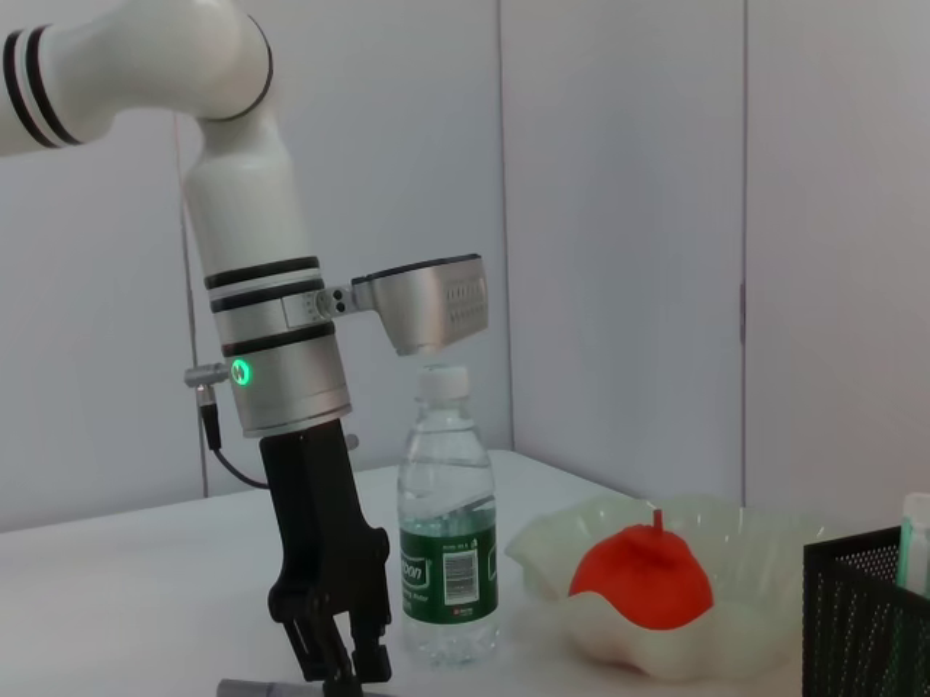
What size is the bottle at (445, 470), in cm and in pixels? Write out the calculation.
True size ~ 18.0 cm
Edges: (442, 366), (451, 663)
Apparent size = sqrt((451 - 442)**2 + (663 - 366)**2) = 297 px
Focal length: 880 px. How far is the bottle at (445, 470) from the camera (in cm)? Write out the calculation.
Depth = focal length * true size / apparent size = 880 * 18.0 / 297 = 53.3 cm
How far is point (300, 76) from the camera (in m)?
0.94
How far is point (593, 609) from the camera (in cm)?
48.6
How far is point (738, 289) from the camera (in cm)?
71.4
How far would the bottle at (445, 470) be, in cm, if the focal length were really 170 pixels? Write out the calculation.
Depth = focal length * true size / apparent size = 170 * 18.0 / 297 = 10.3 cm
